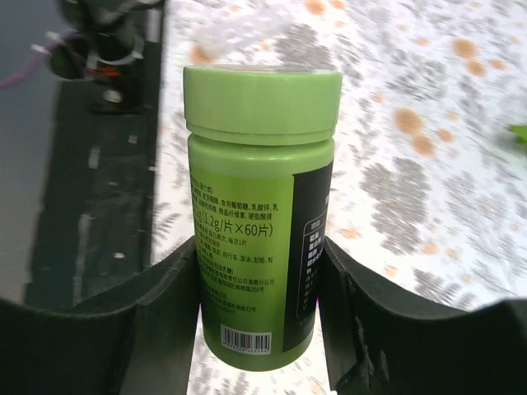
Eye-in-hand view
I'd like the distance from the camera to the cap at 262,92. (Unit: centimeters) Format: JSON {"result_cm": 8.2}
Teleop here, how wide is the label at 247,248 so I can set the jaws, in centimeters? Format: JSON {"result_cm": 4.2}
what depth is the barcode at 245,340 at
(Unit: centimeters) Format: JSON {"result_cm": 11.7}
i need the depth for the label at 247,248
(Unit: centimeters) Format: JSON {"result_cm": 10.1}
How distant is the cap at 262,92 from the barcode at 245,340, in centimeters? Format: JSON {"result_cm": 8.5}
